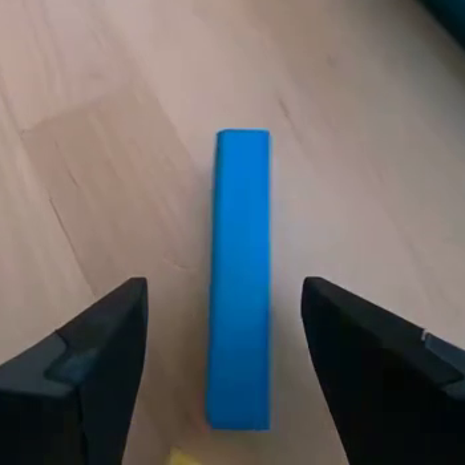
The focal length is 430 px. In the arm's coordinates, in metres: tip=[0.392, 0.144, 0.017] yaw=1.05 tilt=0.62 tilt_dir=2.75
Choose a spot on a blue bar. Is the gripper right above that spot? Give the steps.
Blue bar: pixel (241, 292)
Where the gripper would land: (232, 300)
Error right in the image ≈ 0.002 m
Error up in the image ≈ 0.002 m
Image right, in the arm's axes = (cos(yaw), sin(yaw)) = (cos(1.05), sin(1.05)) = (0.498, 0.867)
Image up, in the arm's axes = (-sin(yaw), cos(yaw)) = (-0.867, 0.498)
Move = error right * image right + error up * image up = 0.002 * (0.498, 0.867) + 0.002 * (-0.867, 0.498) = (-0.001, 0.003) m
New position = tip + move = (0.392, 0.144) + (-0.001, 0.003) = (0.391, 0.147) m
Length of the move = sqrt((-0.001)^2 + 0.003^2) = 0.003 m
Lined up (within 0.02 m)? 0.003 < 0.02, so yes
